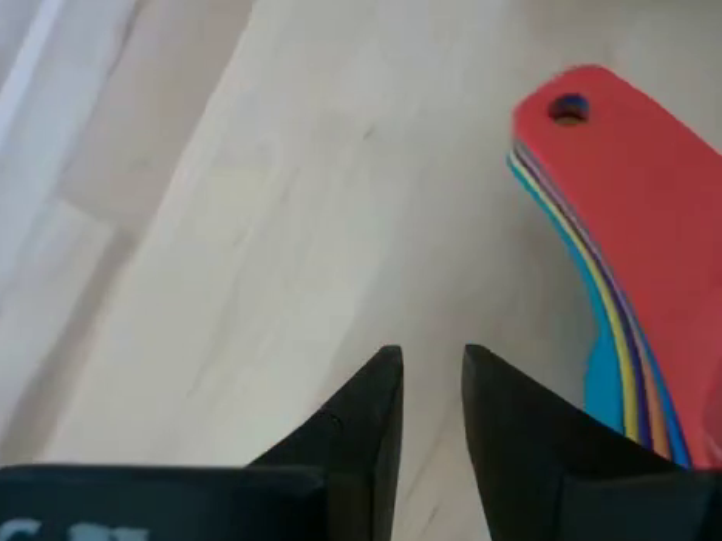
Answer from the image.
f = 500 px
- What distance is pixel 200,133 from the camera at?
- 0.209 meters
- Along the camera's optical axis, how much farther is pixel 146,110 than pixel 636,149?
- 0.096 meters
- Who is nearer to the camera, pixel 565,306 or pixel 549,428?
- Pixel 549,428
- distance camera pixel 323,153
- 0.199 meters
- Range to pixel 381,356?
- 0.098 meters
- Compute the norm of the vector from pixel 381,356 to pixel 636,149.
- 0.081 meters
